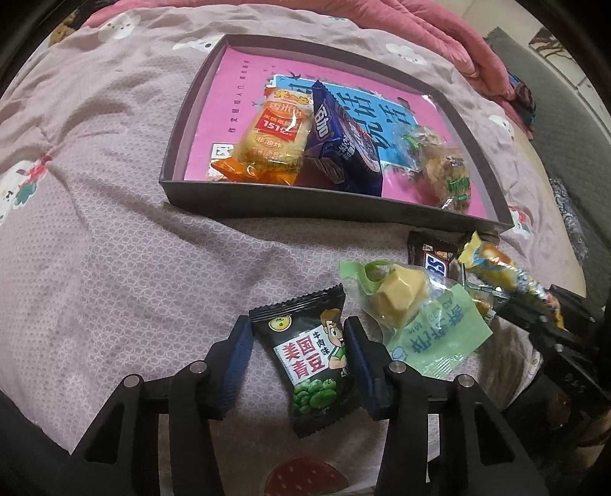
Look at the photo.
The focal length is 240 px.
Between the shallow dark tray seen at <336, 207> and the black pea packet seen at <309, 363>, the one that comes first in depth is the black pea packet.
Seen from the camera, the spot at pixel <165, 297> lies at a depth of 102 mm.
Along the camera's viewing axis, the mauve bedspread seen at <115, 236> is 97 mm out.
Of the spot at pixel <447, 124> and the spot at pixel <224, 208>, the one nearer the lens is the spot at pixel <224, 208>.
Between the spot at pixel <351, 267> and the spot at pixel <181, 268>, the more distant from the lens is the spot at pixel <351, 267>.
